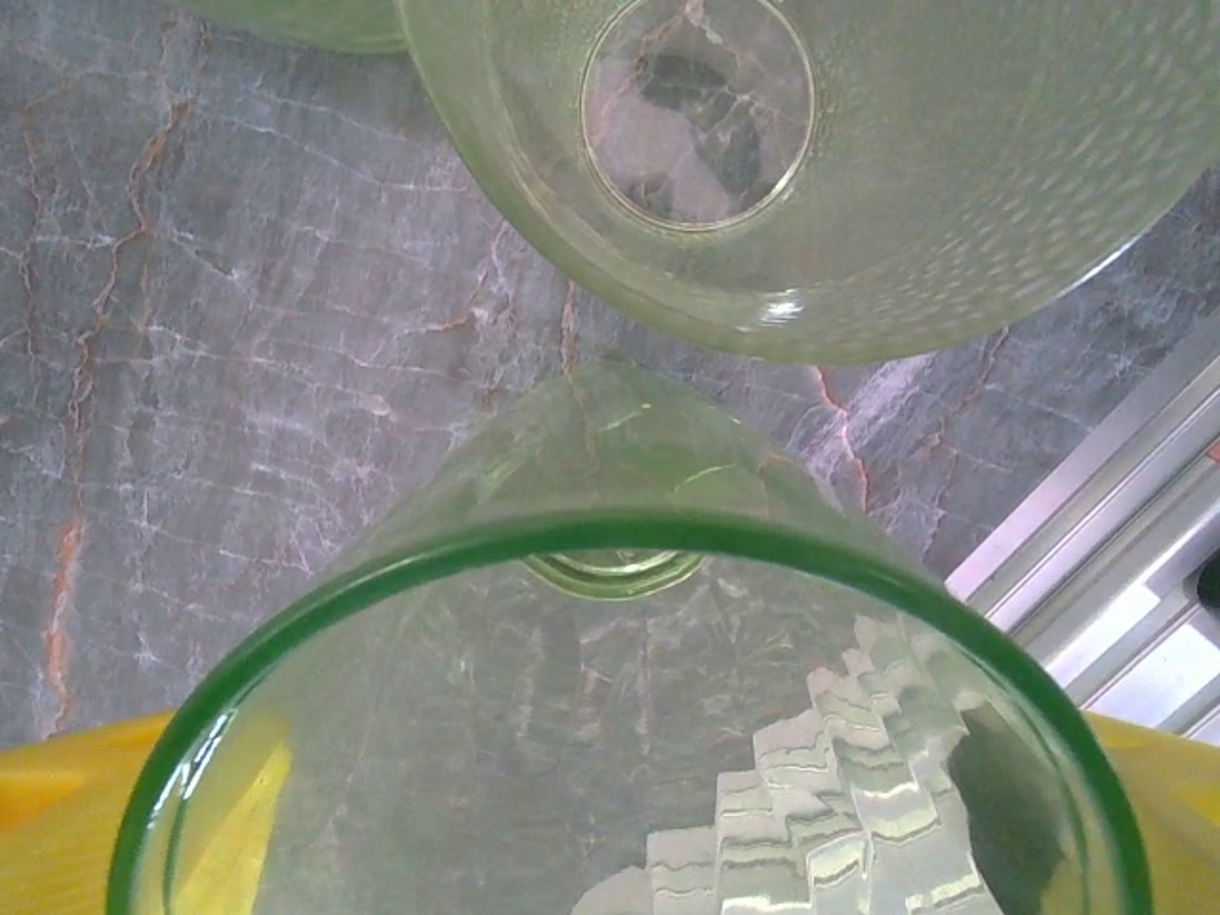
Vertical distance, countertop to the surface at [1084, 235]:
10.8 cm
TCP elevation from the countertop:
10.4 cm
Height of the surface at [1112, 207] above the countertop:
10.8 cm
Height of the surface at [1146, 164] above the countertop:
10.8 cm
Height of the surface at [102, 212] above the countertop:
0.0 cm
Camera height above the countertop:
18.4 cm
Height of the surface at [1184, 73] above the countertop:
10.7 cm
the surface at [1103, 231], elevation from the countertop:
10.9 cm
